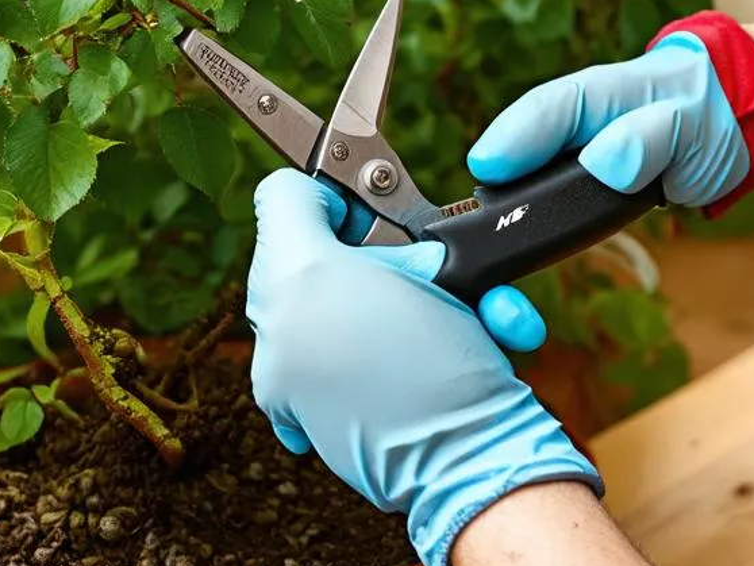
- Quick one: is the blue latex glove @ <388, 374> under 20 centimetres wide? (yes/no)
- yes
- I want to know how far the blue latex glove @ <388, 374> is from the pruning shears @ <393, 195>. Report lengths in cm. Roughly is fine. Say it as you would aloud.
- nine centimetres
